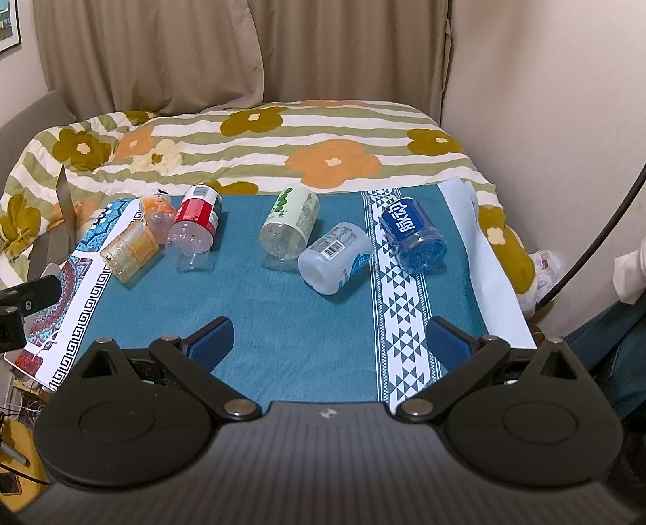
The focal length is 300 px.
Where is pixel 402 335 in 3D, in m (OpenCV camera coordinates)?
(0.084, 0.099, 0.320)

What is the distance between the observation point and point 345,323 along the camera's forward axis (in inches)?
13.17

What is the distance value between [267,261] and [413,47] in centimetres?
139.2

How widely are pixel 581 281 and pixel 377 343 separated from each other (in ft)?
2.168

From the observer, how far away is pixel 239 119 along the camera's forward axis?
1.130 metres

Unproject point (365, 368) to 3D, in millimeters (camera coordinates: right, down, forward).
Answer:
(40, 126, 295)

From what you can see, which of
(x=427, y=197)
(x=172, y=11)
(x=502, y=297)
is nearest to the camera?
(x=502, y=297)

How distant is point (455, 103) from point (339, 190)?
0.854 m

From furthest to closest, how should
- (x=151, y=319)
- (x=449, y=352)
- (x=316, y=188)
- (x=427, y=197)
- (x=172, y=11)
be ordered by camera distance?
(x=172, y=11) → (x=316, y=188) → (x=427, y=197) → (x=151, y=319) → (x=449, y=352)

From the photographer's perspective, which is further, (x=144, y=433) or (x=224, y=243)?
(x=224, y=243)

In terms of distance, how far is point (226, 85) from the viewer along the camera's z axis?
1.259 meters

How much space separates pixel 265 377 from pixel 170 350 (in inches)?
9.32

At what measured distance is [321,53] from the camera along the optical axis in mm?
1247

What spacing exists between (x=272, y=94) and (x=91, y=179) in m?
0.954

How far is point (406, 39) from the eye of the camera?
118.7 cm

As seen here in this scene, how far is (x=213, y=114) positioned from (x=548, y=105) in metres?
1.287

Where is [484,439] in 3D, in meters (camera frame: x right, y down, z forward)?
(0.029, 0.036, 0.042)

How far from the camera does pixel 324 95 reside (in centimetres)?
140.4

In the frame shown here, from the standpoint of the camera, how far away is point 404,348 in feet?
1.016

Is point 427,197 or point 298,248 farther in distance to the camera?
point 427,197

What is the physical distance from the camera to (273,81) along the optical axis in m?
1.328

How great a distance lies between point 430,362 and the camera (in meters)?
0.295

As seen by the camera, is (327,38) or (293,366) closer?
(293,366)
